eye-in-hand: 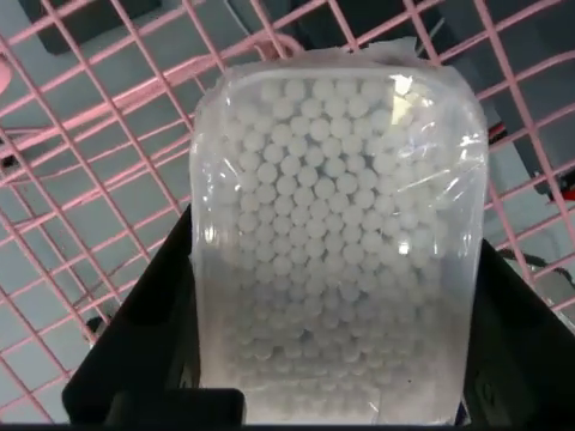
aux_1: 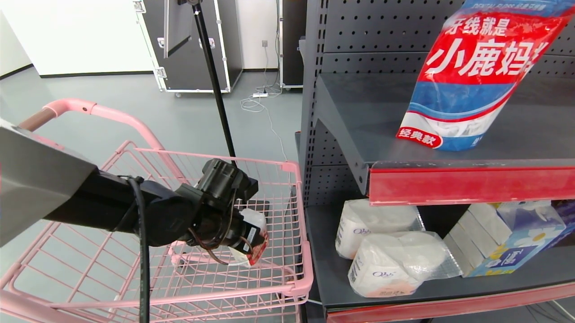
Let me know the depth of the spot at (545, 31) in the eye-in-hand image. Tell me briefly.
0.244 m.
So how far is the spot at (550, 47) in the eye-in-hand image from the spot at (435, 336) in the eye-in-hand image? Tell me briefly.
Approximately 0.239 m.
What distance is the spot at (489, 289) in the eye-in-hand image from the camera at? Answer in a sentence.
The camera is 0.093 m from the spot at (489, 289) in the eye-in-hand image.
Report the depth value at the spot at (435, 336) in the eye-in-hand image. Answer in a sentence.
It's roughly 0.098 m from the lens.
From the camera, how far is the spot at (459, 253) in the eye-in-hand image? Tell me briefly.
Somewhere near 0.095 m.
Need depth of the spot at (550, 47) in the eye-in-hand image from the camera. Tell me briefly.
About 0.246 m from the camera.
